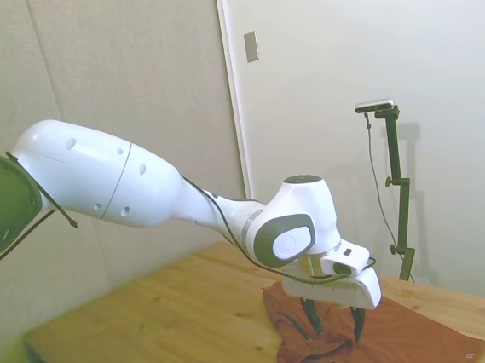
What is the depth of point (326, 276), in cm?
61.9
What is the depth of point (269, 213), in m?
0.545
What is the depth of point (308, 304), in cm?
69.8
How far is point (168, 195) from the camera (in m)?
0.446
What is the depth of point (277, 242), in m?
0.528
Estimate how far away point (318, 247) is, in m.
0.588
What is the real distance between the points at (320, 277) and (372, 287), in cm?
9.4
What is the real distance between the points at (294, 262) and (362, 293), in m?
0.146
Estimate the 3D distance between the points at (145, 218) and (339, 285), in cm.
36.8
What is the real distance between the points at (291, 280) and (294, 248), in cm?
16.9
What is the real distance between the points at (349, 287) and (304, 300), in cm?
12.1
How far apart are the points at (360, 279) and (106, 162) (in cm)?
43.1
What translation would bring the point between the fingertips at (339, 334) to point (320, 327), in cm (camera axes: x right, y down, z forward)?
-3.6, -0.7, 1.9
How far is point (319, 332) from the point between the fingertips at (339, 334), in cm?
4.3
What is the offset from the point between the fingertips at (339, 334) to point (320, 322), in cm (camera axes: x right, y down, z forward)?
-3.8, -1.9, 1.6
